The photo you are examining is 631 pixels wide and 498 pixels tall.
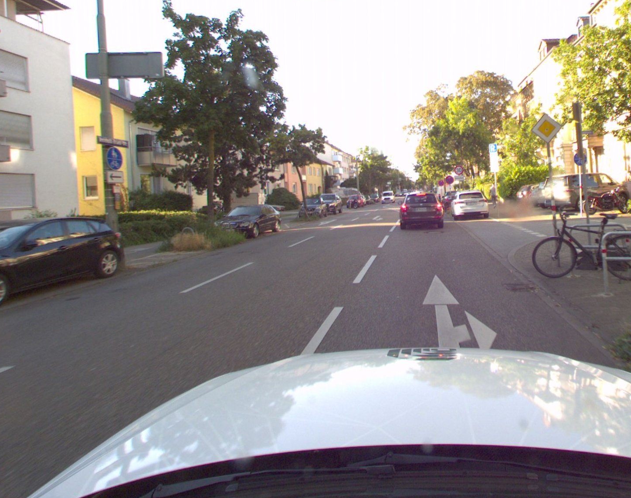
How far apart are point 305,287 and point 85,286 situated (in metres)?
5.57

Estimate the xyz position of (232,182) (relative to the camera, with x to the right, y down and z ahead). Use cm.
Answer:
(-522, -448, 3013)

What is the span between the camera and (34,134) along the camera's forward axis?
24.0 m

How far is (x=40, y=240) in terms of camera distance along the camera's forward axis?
11.4m

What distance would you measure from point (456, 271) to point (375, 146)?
196 ft

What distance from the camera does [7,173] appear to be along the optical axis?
22.8m

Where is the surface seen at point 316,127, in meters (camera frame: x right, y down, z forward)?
(0.19, -8.81, 31.06)

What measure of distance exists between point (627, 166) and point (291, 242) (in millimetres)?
20971

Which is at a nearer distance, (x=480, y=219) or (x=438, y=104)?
(x=480, y=219)

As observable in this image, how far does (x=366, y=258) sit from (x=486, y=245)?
3.46m

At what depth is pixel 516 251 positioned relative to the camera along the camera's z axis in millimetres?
9252

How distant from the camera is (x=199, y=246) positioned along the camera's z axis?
15.7 metres

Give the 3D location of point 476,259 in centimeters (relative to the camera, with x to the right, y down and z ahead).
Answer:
(349, 26, 880)

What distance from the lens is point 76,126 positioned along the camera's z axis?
30.6 metres

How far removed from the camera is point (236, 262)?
1150cm

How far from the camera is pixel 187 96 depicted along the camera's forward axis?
14.6 m

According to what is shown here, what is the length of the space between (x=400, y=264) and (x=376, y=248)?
2.79 meters

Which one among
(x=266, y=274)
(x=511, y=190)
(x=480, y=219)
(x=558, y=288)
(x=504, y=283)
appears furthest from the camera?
(x=511, y=190)

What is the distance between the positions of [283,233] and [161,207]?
11728 mm

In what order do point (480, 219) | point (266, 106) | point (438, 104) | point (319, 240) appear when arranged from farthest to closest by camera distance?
1. point (438, 104)
2. point (480, 219)
3. point (266, 106)
4. point (319, 240)

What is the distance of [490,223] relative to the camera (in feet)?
54.7

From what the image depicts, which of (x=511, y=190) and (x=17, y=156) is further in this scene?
(x=511, y=190)
